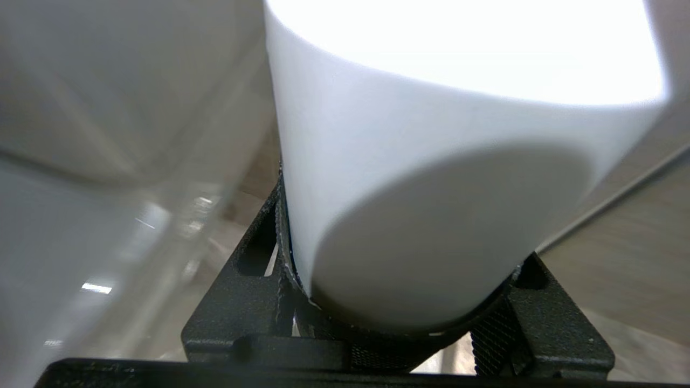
Distance to pixel (x=625, y=316) exceeds distance to pixel (x=668, y=278) by how much? I need it in cm. by 7.5 cm
Give me the depth of pixel (x=619, y=281). I need it in cm. Maybe 40.9 cm.
Please compute the straight-line distance between pixel (x=577, y=238) and pixel (x=625, y=316). I need it in cm. My estimate is 19.4 cm.
Pixel (x=649, y=165) nearer to the lens than pixel (x=577, y=238)? Yes or no? yes
please estimate depth for pixel (x=656, y=238)
I need it in cm. 34.4 cm from the camera.
Pixel (x=619, y=281) and pixel (x=663, y=201): distance? I need it in cm. Around 14.3 cm.
What is the Euclidean distance between pixel (x=649, y=165) and pixel (x=656, y=238)? I need it in cm. Around 10.1 cm, point to point.
